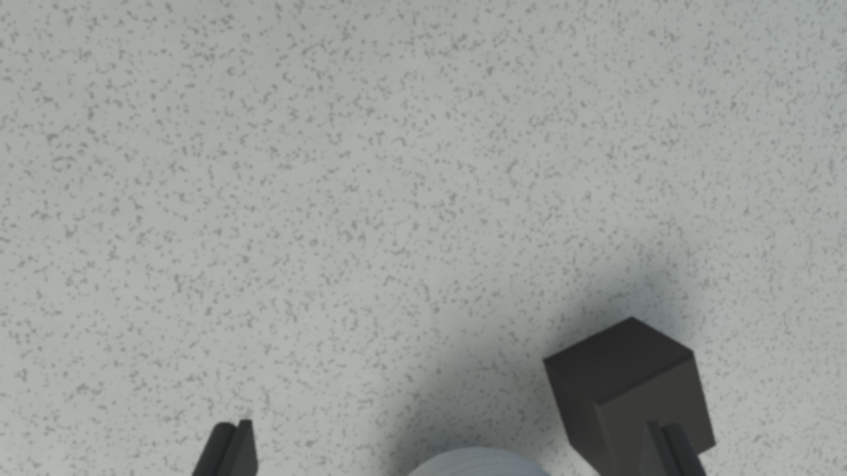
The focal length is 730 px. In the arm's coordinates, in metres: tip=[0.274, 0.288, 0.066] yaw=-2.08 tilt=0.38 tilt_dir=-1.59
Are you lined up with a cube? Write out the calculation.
Cube: at (626, 394)
Spot straight below the gripper: (328, 270)
Gap right in the image: about 0.083 m
Gap up in the image: about -0.037 m
Image right, in the arm's axes = (cos(yaw), sin(yaw)) = (cos(-2.08), sin(-2.08)) = (-0.487, -0.873)
Image up, in the arm's axes = (-sin(yaw), cos(yaw)) = (0.873, -0.487)
Move = gap right * image right + gap up * image up = 0.083 * (-0.487, -0.873) + (-0.037) * (0.873, -0.487) = (-0.073, -0.054) m
Goal = tip + move = (0.274, 0.288) + (-0.073, -0.054) = (0.201, 0.234) m
Distance to move = sqrt((-0.073)^2 + (-0.054)^2) = 0.091 m
Lined up (within 0.02 m)? 0.091 >= 0.02, so no
